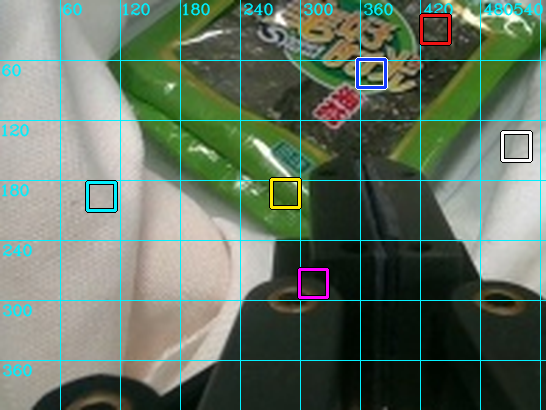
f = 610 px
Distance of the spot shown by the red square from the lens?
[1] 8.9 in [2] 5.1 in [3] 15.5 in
[1]
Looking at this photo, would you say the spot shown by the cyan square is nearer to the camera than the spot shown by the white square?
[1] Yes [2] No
[1]
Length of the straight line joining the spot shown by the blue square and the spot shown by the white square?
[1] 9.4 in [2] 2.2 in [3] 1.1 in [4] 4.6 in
[2]
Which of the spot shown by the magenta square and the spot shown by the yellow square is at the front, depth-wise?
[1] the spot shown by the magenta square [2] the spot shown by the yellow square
[1]
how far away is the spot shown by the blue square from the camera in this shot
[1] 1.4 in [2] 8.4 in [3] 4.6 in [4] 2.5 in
[2]
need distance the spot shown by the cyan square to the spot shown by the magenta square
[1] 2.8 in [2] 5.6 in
[1]
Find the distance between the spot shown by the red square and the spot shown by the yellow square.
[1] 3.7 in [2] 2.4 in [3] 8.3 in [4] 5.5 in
[1]
